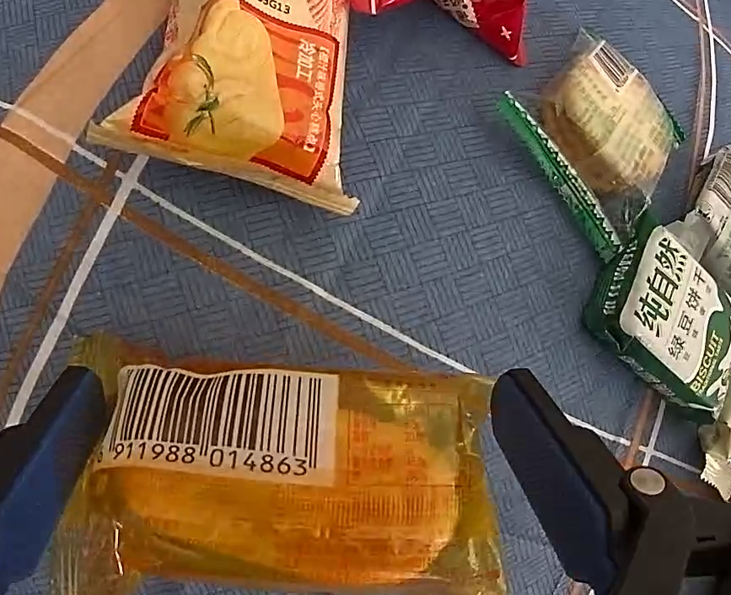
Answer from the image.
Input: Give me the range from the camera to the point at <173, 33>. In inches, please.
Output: It's roughly 4.8 in from the lens.
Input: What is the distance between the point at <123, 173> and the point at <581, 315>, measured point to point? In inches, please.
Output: Around 5.9 in, point to point.
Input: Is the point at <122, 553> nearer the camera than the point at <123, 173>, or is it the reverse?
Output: The point at <122, 553>, it seems.
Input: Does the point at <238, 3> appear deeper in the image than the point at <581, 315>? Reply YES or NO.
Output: NO
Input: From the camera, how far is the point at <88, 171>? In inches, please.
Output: Somewhere near 4.9 in.
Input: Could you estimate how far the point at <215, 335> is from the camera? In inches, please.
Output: Its depth is about 5.2 in.
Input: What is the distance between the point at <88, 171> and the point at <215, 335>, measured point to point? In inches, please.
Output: Just about 2.3 in.
